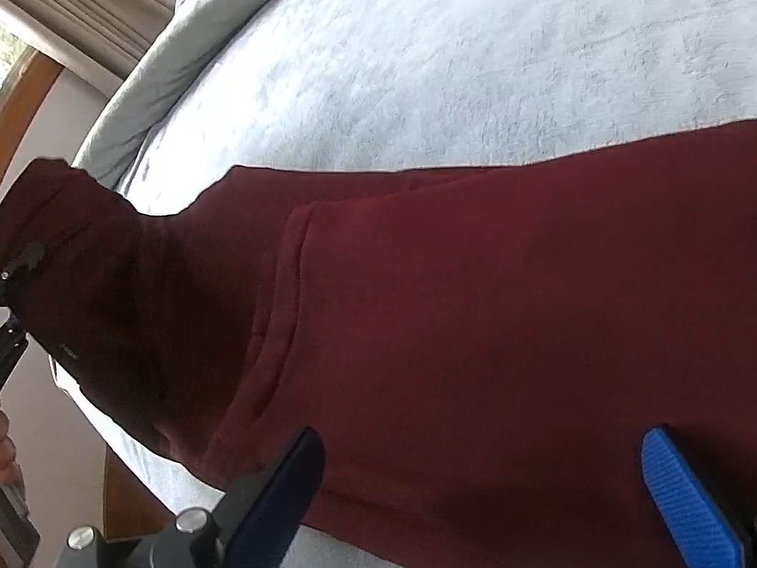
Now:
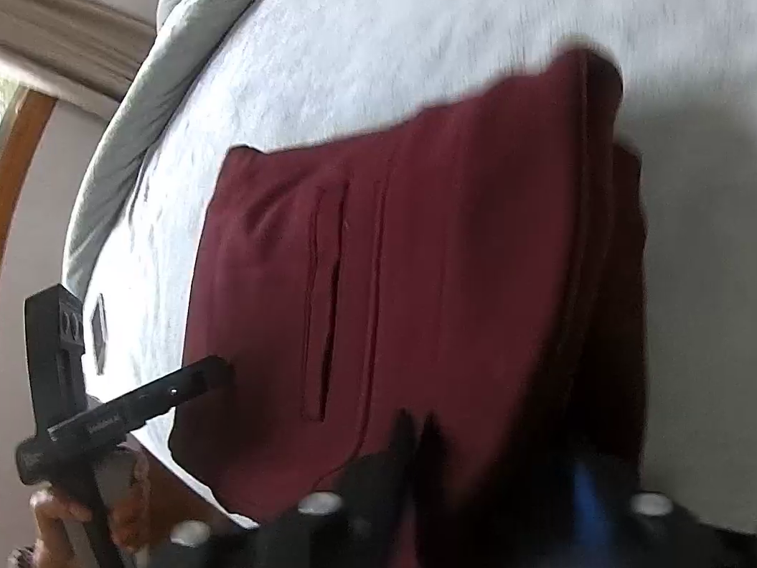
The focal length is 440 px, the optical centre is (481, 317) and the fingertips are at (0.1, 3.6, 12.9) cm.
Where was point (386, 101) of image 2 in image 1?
[473, 84]
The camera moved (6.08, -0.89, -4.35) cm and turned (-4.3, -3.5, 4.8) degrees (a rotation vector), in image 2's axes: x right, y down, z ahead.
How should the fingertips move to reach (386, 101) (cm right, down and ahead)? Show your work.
Match in image 1: (473, 84)
Lens distortion: too large to triangulate
Estimated depth ~ 26.8 cm
Right of the camera ~ -6.5 cm
Down from the camera ~ -14.7 cm
From the fingertips = (right, down, depth) - fingertips = (-6.5, -14.7, 26.8) - (0.1, 3.6, 12.9) = (-6.6, -18.3, 13.9) cm
Between the fingers? no
